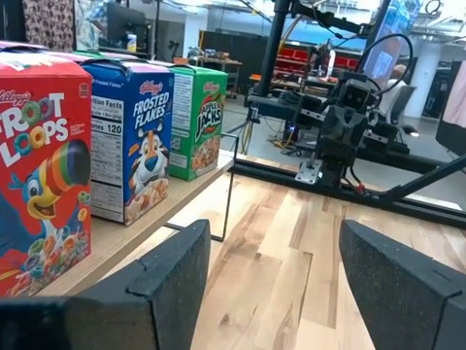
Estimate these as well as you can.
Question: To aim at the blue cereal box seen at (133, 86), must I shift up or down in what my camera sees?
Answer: up

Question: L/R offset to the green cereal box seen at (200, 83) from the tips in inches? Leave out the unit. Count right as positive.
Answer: -2.4

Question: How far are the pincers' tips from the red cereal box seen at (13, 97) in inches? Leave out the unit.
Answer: 4.9

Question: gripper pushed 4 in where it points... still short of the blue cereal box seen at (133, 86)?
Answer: Yes.

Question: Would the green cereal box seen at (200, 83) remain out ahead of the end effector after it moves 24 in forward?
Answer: No.

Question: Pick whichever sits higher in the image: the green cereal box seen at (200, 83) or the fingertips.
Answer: The green cereal box seen at (200, 83).

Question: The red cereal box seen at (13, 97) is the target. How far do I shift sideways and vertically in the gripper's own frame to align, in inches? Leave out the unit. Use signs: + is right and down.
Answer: (-4.4, -1.7)

